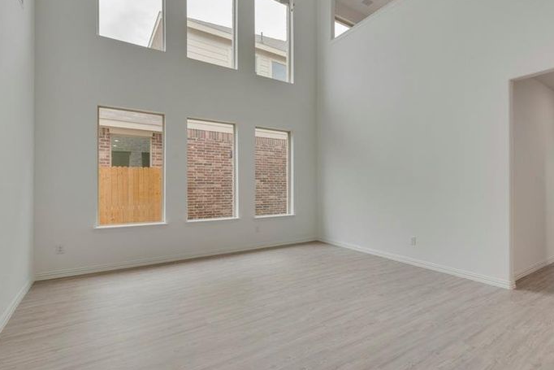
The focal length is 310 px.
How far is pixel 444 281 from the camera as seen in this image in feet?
11.7

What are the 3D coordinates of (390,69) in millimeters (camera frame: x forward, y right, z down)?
(4766, 1844, -1860)

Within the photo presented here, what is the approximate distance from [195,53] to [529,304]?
5.69 m

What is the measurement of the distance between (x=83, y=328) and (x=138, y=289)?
0.99 m

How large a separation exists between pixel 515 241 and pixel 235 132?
4.55 meters

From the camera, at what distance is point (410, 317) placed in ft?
8.66

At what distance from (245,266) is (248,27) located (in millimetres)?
4201

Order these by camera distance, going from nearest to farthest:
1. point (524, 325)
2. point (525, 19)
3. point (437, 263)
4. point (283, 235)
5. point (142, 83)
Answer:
point (524, 325), point (525, 19), point (437, 263), point (142, 83), point (283, 235)

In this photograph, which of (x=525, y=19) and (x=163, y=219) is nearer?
(x=525, y=19)

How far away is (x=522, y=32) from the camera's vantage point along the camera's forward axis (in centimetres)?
308

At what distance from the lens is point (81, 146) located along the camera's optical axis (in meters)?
4.44

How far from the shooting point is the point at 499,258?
331cm

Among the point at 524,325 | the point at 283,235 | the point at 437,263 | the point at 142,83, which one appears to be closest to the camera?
the point at 524,325

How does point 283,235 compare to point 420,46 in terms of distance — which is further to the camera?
point 283,235

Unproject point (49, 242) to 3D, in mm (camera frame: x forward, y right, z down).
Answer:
(4281, -2881, 741)

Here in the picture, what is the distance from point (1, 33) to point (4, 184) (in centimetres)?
125

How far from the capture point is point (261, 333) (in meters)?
2.51

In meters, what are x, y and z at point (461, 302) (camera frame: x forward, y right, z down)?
(2.90, 1.88, 1.19)

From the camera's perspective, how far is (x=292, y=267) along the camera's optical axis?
14.5 feet

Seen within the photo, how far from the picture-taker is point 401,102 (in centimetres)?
456

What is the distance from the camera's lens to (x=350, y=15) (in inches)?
253

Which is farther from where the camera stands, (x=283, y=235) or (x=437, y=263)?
(x=283, y=235)

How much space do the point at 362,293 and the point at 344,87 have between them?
3.94m
